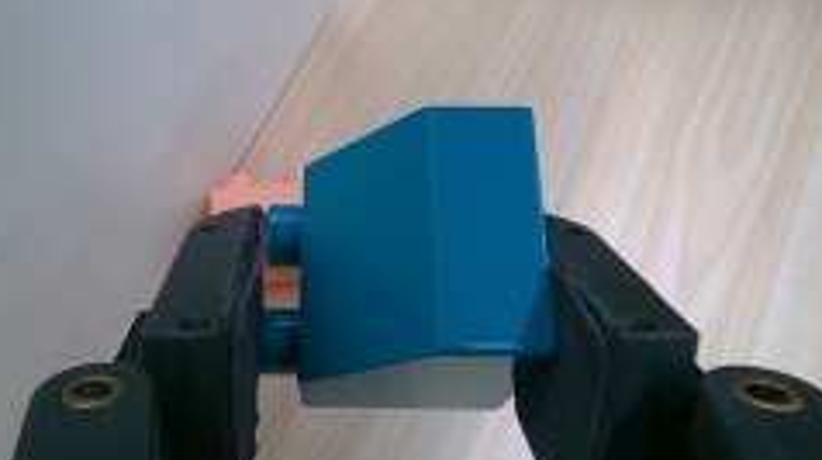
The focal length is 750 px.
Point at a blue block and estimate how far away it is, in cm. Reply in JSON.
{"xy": [423, 250], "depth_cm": 9.2}
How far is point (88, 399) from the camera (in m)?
0.071
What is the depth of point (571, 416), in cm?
8.2
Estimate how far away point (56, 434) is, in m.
0.065
